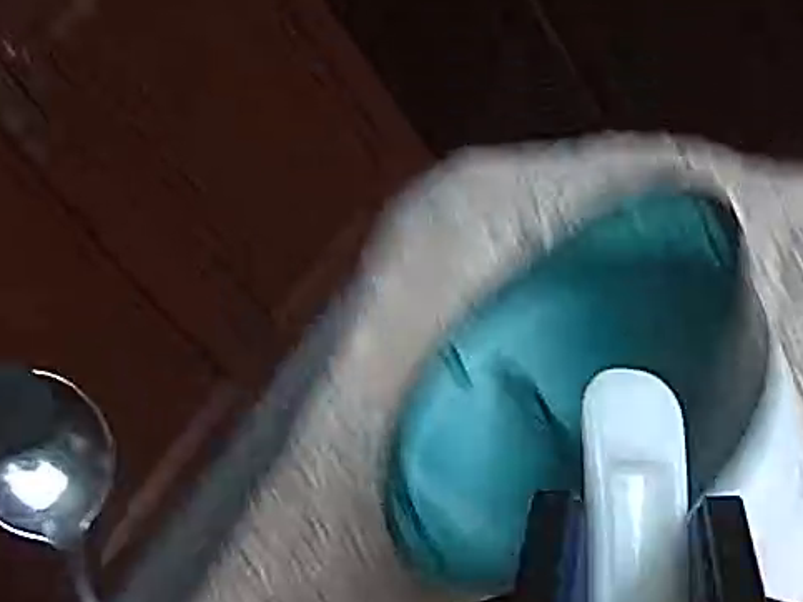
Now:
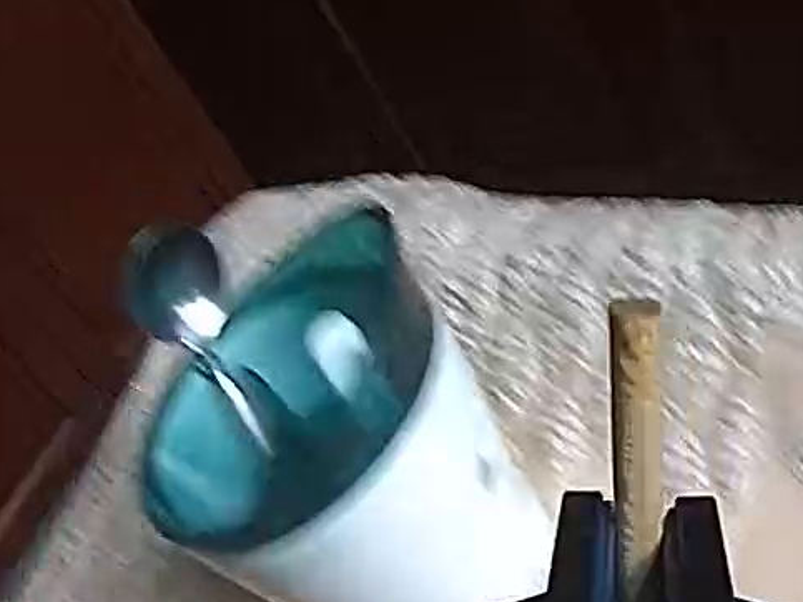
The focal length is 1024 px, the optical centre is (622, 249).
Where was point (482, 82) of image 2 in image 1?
[673, 40]
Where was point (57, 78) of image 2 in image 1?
[217, 34]
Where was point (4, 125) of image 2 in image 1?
[161, 81]
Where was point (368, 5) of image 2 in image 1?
out of view
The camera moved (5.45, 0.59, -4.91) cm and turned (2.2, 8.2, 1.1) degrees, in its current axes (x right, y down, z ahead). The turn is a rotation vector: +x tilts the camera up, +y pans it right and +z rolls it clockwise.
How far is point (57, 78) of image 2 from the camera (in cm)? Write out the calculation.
Match in image 1: (217, 34)
Lens distortion: too large to triangulate
Depth by eye ≈ 122.9 cm
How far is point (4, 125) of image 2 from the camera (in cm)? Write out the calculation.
Match in image 1: (161, 81)
Lens distortion: too large to triangulate
Depth by eye ≈ 116.4 cm
